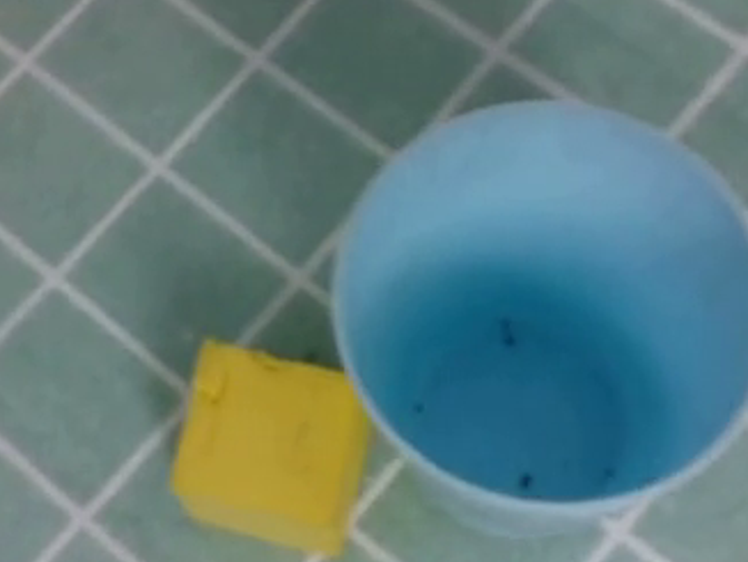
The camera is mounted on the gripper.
The real-world width of the yellow cube is close to 44 millimeters.
The distance between the lens and the yellow cube is 322 millimeters.
In this image, the depth of the cup is roughly 350 millimeters.
